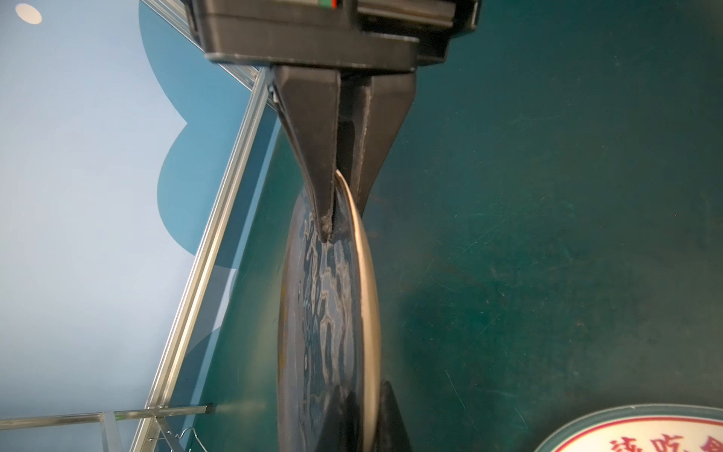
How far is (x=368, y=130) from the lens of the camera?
0.098 meters

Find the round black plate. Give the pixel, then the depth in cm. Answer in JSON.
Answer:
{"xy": [324, 313], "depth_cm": 13.2}

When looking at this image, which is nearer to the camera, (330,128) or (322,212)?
(330,128)

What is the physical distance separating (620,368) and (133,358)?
0.628 metres

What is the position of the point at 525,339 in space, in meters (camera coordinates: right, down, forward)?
(0.123, 0.061, 0.184)

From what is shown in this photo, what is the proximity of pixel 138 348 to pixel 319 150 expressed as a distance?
1.786 feet

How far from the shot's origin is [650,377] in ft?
0.463

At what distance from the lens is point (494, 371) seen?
0.623 feet

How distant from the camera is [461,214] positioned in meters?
0.246

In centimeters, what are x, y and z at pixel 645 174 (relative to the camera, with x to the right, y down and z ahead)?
(19.4, -4.8, 17.0)

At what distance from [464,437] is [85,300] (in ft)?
1.843

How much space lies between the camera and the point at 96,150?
1.389 ft

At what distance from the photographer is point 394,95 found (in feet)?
0.303

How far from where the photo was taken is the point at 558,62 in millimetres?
232

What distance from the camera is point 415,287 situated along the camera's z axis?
25.4 cm

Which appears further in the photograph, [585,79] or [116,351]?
[116,351]

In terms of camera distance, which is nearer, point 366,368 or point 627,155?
point 366,368

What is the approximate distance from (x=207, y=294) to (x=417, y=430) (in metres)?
0.460
